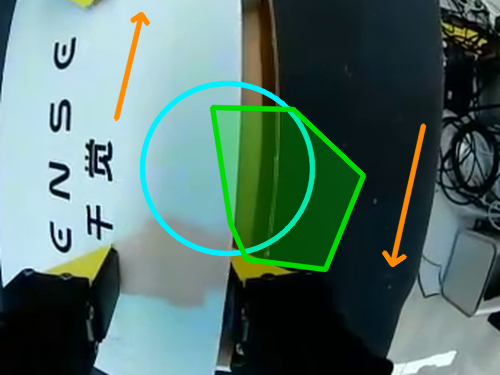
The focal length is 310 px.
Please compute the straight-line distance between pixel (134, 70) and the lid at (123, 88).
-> 0.7 centimetres
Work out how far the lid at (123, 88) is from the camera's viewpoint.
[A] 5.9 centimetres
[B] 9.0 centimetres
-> [B] 9.0 centimetres
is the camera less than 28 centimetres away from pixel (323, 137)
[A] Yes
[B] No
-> [A] Yes
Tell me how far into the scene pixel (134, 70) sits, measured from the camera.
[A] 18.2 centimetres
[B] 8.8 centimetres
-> [B] 8.8 centimetres
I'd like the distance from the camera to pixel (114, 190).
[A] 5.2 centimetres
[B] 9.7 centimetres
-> [B] 9.7 centimetres
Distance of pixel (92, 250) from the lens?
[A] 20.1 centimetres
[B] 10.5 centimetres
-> [B] 10.5 centimetres
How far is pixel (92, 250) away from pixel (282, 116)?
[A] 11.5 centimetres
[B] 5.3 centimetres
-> [A] 11.5 centimetres
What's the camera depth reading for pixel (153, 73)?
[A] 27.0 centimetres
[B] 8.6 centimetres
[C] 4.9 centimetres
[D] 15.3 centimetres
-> [B] 8.6 centimetres
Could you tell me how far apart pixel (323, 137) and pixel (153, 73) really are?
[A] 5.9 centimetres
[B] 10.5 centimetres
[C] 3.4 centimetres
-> [B] 10.5 centimetres
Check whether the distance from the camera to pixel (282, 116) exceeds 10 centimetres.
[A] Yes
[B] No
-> [A] Yes
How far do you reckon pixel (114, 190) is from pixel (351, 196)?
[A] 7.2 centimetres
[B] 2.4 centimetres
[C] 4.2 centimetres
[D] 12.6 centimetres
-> [D] 12.6 centimetres
